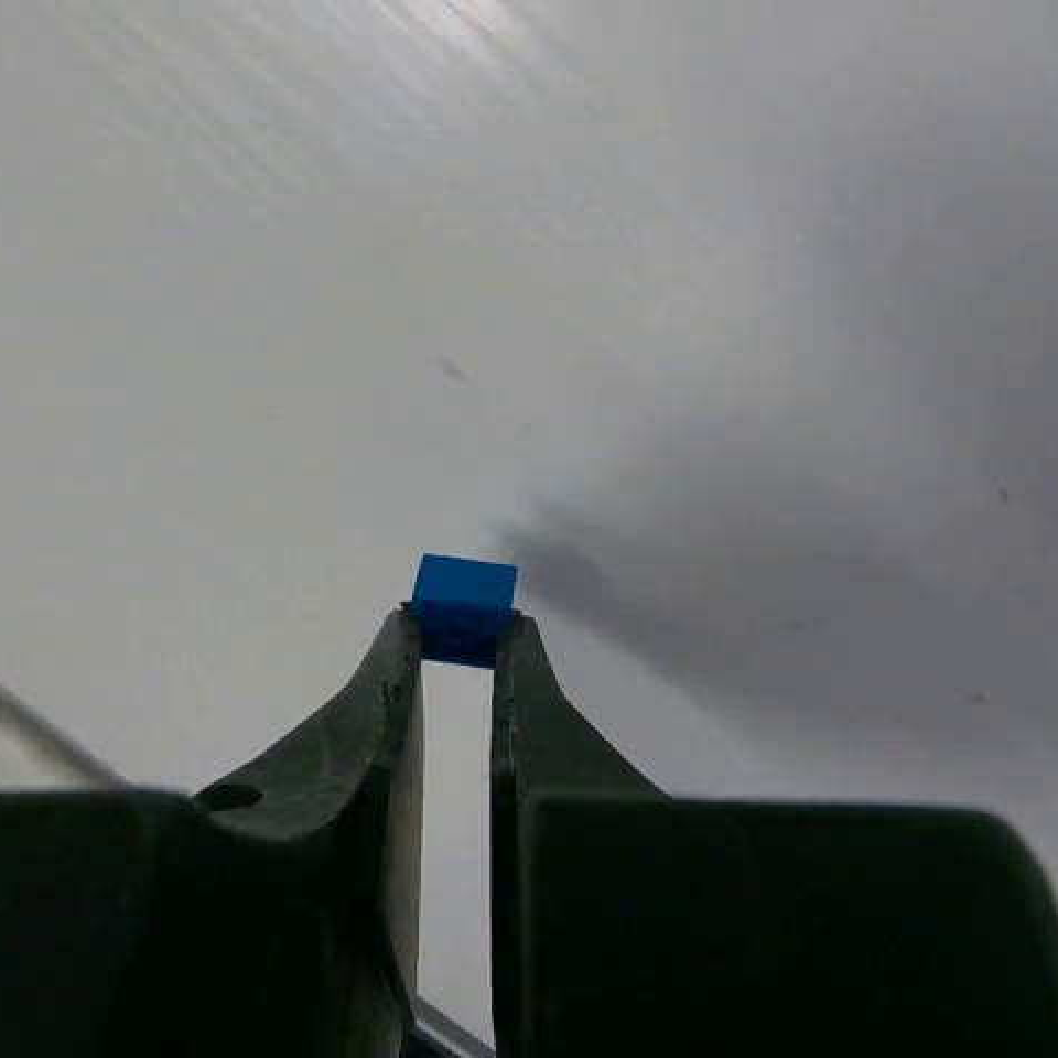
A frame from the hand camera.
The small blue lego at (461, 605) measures 0.016 meters across.
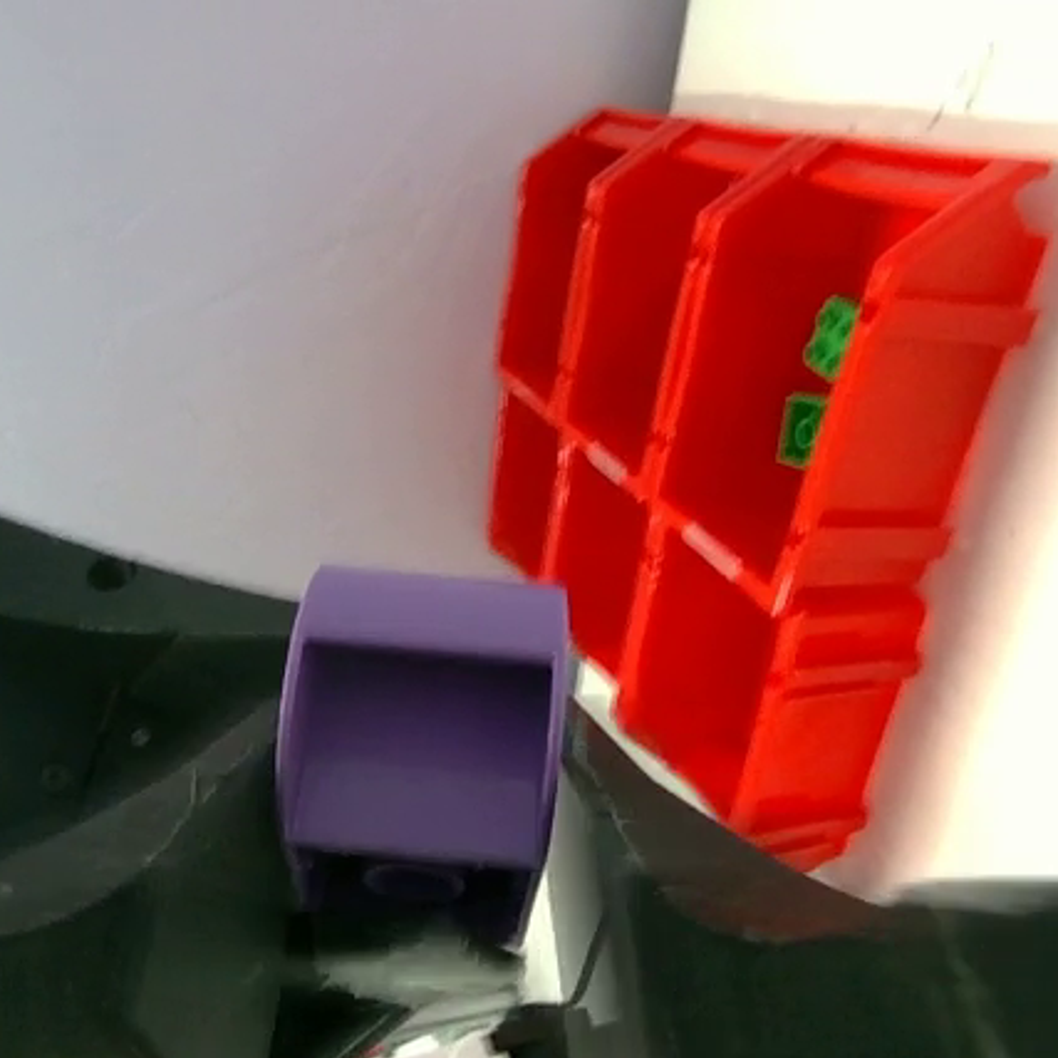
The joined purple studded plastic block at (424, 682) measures 0.031 meters across.
